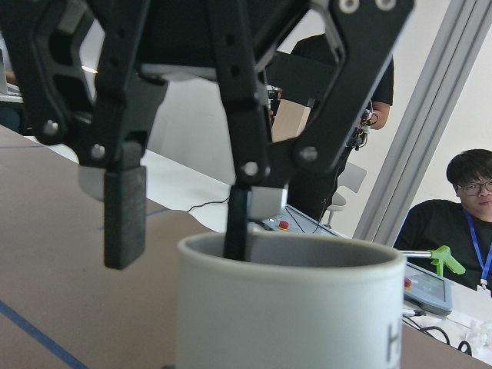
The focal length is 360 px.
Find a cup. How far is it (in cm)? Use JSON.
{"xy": [313, 301], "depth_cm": 9.9}
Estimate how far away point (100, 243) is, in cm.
55.1
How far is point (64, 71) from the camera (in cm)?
12.7
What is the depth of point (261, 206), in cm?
12.4
